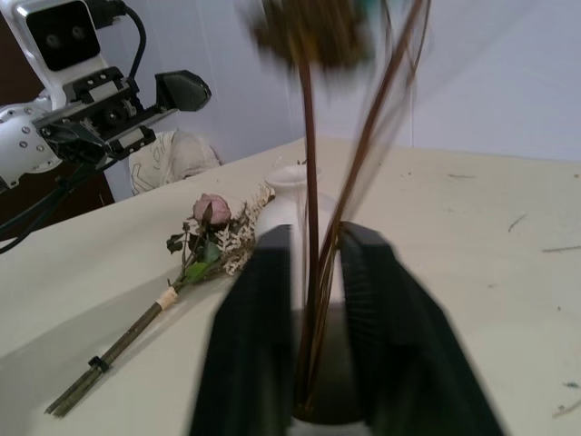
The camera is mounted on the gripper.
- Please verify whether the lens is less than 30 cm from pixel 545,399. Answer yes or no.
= Yes
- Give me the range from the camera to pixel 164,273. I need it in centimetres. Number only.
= 42.6
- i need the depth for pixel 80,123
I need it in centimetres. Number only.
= 25.0
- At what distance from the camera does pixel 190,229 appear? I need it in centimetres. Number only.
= 39.0
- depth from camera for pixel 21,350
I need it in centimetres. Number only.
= 33.3
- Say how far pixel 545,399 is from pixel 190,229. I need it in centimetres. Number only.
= 33.1
